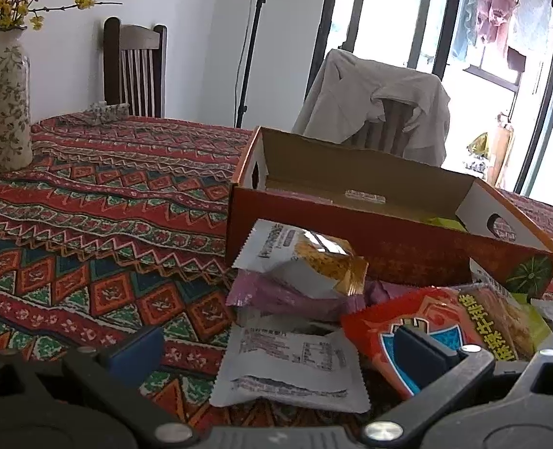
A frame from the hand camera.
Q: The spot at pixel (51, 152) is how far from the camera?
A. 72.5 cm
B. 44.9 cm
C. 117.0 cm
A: B.
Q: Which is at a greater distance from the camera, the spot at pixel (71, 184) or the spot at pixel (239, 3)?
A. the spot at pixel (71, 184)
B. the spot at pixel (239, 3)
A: B.
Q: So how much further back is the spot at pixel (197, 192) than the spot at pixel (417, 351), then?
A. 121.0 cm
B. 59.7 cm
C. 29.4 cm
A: C.
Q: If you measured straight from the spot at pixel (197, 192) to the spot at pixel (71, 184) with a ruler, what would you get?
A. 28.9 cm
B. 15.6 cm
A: B.
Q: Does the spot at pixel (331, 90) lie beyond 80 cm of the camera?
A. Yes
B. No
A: A.
